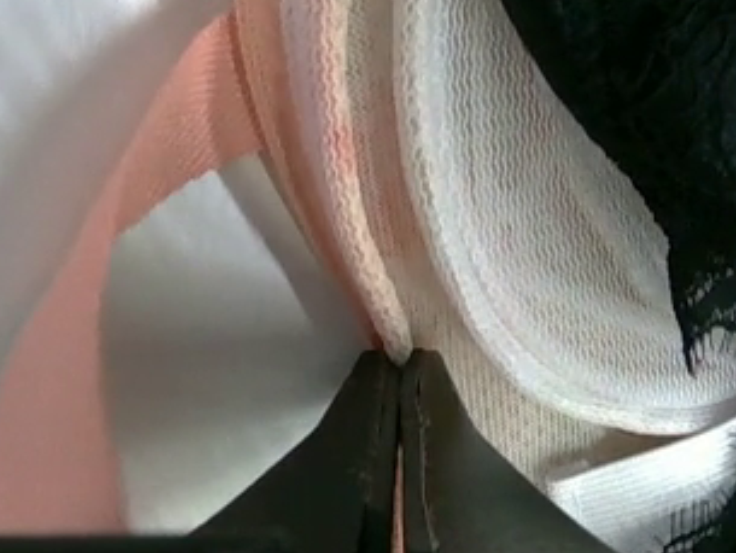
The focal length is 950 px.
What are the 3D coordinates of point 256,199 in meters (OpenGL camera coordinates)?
(-0.015, 0.010, -0.128)

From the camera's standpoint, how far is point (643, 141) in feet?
0.467

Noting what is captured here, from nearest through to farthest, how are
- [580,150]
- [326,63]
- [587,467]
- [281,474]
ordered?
[281,474] < [326,63] < [580,150] < [587,467]

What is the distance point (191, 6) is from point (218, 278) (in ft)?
0.120

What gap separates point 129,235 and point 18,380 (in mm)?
23

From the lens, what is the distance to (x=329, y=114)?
11.9 cm

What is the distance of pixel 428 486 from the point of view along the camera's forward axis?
0.302 ft

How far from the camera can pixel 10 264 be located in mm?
113

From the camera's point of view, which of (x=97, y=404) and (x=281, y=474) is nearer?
(x=281, y=474)

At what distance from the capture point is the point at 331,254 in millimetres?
133

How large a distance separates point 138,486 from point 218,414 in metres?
0.015

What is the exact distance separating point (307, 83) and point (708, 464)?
10.8 centimetres

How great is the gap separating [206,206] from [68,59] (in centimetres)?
2.6

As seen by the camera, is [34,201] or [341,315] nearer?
[34,201]

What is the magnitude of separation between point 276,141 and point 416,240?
24 mm

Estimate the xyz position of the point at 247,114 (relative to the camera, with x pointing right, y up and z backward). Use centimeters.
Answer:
(-1.6, 2.1, -12.2)

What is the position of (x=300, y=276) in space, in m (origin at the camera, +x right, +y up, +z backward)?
(-0.010, 0.000, -0.136)

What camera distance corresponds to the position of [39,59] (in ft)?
0.350

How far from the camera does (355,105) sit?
12.3cm

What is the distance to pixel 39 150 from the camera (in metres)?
0.110

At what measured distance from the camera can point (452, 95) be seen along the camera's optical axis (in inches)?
5.03

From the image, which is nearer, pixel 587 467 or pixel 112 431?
pixel 112 431

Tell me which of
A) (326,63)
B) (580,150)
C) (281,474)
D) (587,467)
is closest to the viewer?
(281,474)
